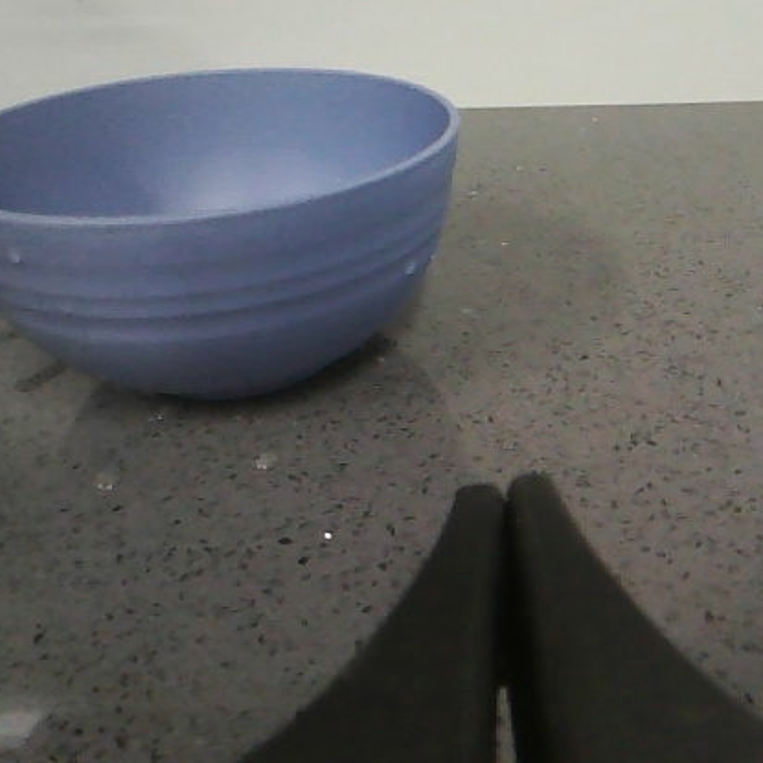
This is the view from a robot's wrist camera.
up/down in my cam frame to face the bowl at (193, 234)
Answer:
Up.
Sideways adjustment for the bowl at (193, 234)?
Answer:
Left: 7.0 cm.
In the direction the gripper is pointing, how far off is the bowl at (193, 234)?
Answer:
9.8 cm.
